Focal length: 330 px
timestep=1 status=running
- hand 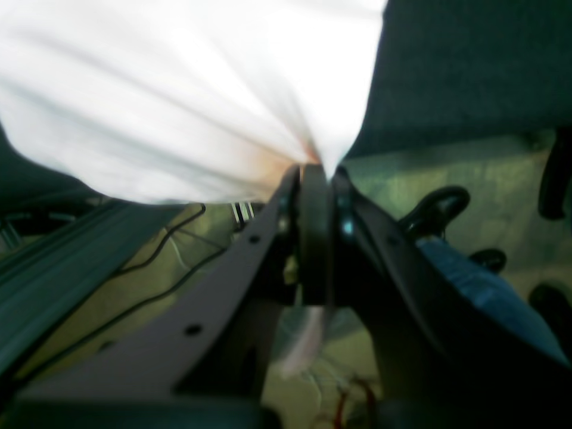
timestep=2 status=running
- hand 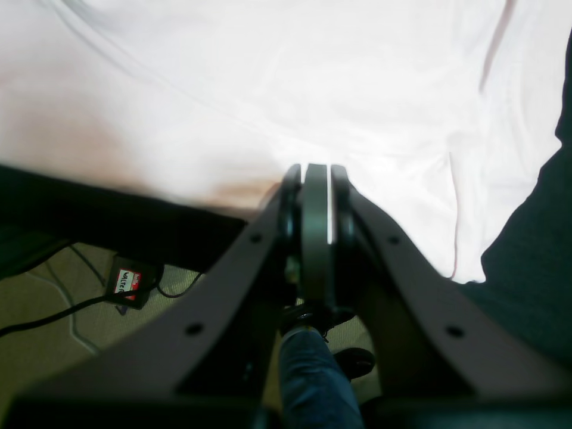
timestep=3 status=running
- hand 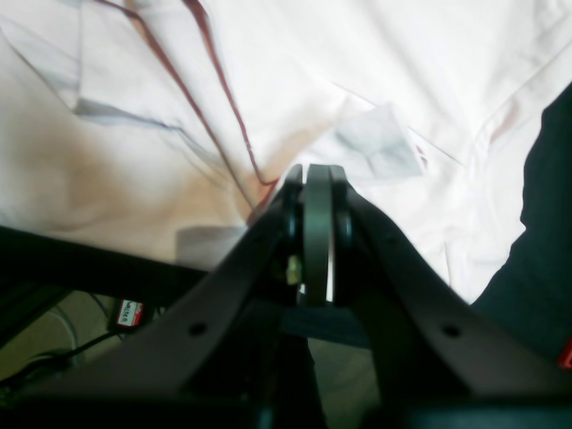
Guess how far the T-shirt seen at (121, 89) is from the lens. About 18.0cm
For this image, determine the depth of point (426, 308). About 6.0cm
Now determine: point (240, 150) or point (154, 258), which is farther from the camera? Point (154, 258)
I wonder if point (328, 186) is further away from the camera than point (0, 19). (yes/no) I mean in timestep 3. No
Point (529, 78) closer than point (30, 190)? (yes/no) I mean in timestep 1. Yes
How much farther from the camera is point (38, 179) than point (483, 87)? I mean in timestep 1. About 5.4cm
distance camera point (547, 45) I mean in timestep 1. About 13.8cm
